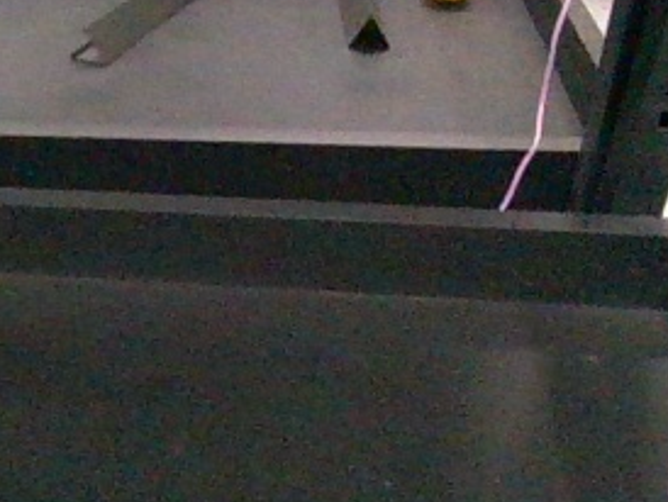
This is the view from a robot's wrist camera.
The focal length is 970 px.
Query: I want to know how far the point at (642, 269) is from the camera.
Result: 78.9 cm
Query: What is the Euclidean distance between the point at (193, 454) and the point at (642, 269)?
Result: 38.1 cm
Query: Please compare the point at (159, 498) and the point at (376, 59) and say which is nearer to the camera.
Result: the point at (159, 498)
